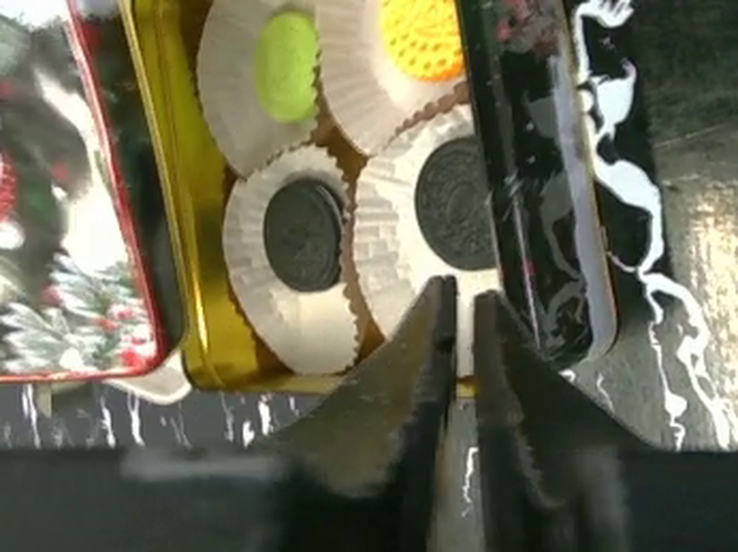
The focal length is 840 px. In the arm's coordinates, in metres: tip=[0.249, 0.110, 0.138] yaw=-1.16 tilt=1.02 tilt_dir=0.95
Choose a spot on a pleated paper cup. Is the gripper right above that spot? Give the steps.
Pleated paper cup: at (244, 75)
Going straight down, the gripper lands at: (736, 243)
Gap right in the picture ≈ -0.201 m
Gap up in the picture ≈ 0.060 m
Picture right, in the arm's axes = (cos(yaw), sin(yaw)) = (cos(-1.16), sin(-1.16)) = (0.399, -0.917)
Picture up, in the arm's axes = (-sin(yaw), cos(yaw)) = (0.917, 0.399)
Move = gap right * picture right + gap up * picture up = -0.201 * (0.399, -0.917) + 0.060 * (0.917, 0.399) = (-0.025, 0.208) m
Goal = tip + move = (0.249, 0.110) + (-0.025, 0.208) = (0.224, 0.318) m
Length of the move = sqrt((-0.025)^2 + 0.208^2) = 0.209 m
Lined up (within 0.02 m)? 0.209 >= 0.02, so no
